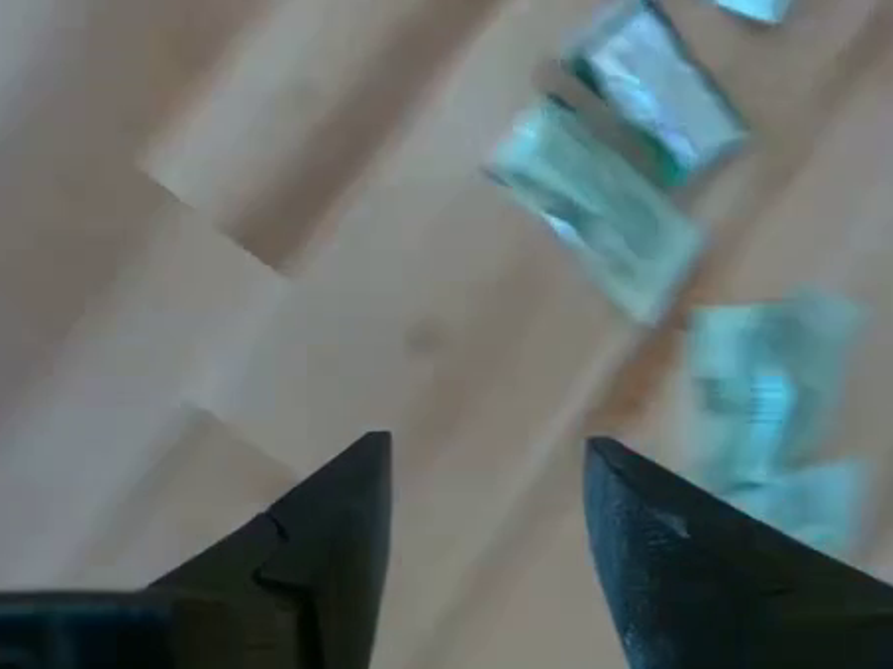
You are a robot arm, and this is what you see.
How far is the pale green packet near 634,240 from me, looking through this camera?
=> 18.5 cm or so.
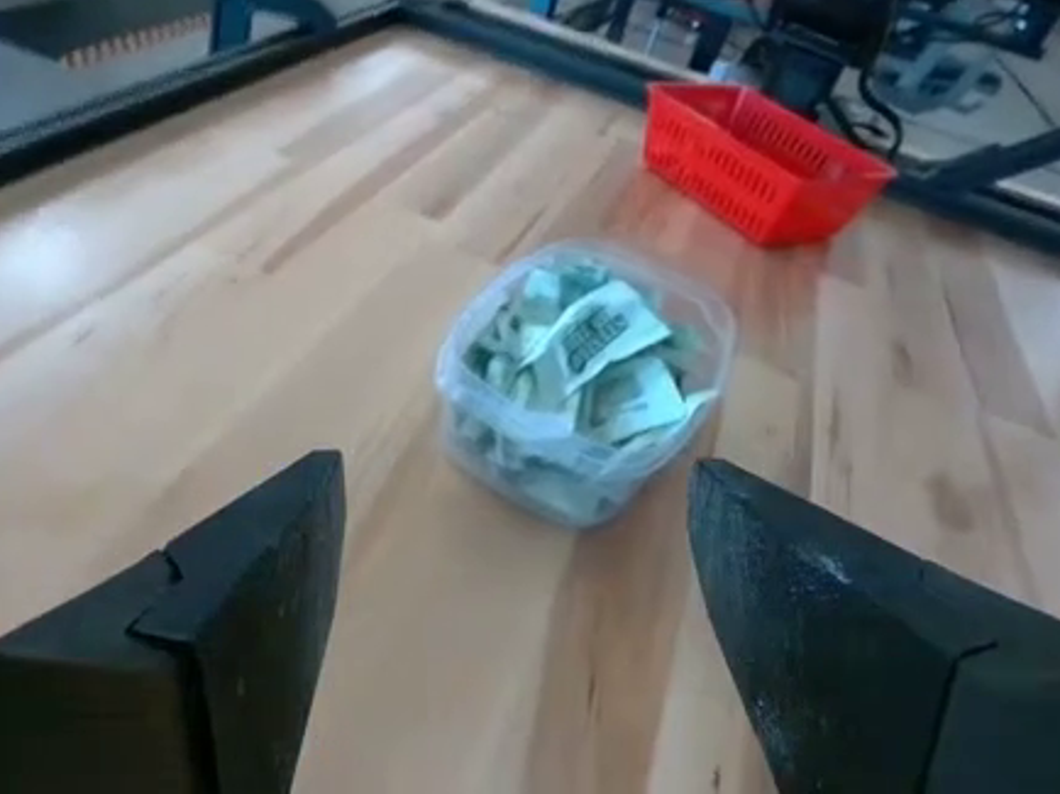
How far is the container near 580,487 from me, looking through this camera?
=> 29.2 cm or so.
